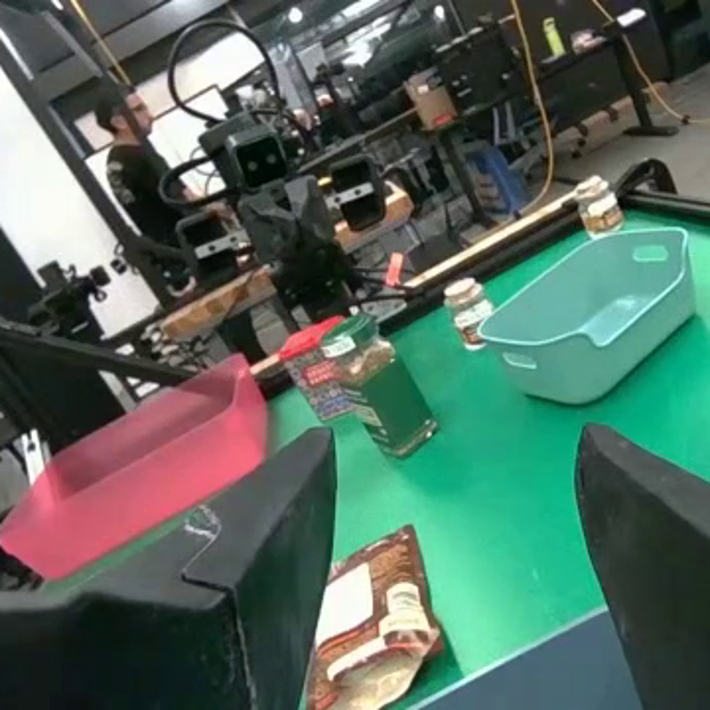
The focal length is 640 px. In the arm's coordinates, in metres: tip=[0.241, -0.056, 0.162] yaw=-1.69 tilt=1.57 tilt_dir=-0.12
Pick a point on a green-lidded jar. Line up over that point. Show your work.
Green-lidded jar: at (375, 377)
Spot straight below the gripper: below the picture
Error right in the picture ≈ -0.090 m
Error up in the picture ≈ 0.342 m
Picture right, in the arm's axes = (cos(yaw), sin(yaw)) = (cos(-1.69), sin(-1.69)) = (-0.119, -0.993)
Picture up, in the arm's axes = (-sin(yaw), cos(yaw)) = (0.993, -0.119)
Move = error right · picture right + error up · picture up = -0.090 · (-0.119, -0.993) + 0.342 · (0.993, -0.119) = (0.350, 0.049) m
New position = tip + move = (0.241, -0.056) + (0.350, 0.049) = (0.591, -0.007) m
Length of the move = √(0.350² + 0.049²) = 0.353 m
Lined up before moving (within 0.02 m)? 0.353 ≥ 0.02, so no
